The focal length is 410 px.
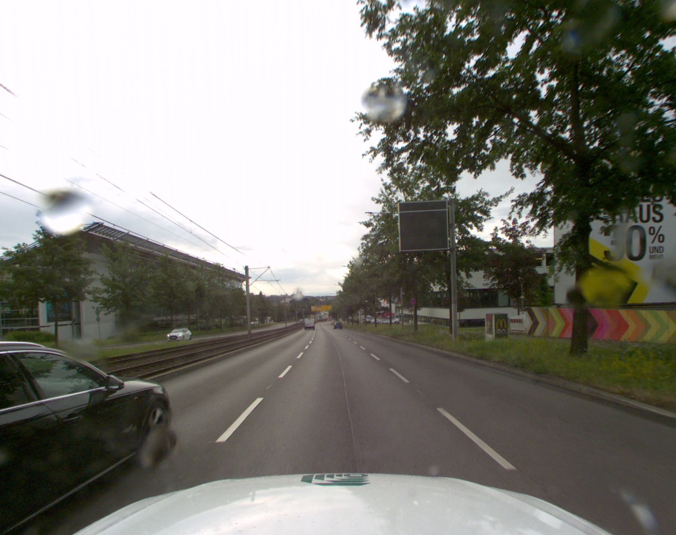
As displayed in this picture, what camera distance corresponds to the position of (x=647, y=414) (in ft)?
20.5

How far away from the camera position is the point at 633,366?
8484mm

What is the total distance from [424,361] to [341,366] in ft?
11.2

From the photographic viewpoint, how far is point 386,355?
1737 centimetres

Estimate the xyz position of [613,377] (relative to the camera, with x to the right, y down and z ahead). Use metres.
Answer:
(5.51, 2.19, 8.15)

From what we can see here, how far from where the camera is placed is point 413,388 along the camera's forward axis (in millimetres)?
8880

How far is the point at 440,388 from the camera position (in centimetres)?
877

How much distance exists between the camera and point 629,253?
2040cm

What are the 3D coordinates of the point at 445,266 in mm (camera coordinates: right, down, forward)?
(5943, 20, 23236)

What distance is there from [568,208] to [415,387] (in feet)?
19.3

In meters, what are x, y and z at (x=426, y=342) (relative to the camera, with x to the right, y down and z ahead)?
(4.96, 4.22, 23.03)

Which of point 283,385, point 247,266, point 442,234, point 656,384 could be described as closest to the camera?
point 656,384

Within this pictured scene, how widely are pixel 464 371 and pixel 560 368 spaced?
8.91 feet

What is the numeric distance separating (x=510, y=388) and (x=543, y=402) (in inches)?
61.5

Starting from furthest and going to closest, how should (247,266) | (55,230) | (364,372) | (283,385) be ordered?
1. (247,266)
2. (55,230)
3. (364,372)
4. (283,385)

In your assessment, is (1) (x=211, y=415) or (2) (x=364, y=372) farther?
(2) (x=364, y=372)

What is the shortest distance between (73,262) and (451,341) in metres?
34.3

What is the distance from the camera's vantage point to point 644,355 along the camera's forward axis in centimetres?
927

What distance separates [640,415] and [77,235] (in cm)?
4214

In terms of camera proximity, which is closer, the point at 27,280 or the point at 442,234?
the point at 442,234

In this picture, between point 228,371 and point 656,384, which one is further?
point 228,371

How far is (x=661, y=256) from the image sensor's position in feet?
67.3

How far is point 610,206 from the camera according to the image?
10192 millimetres
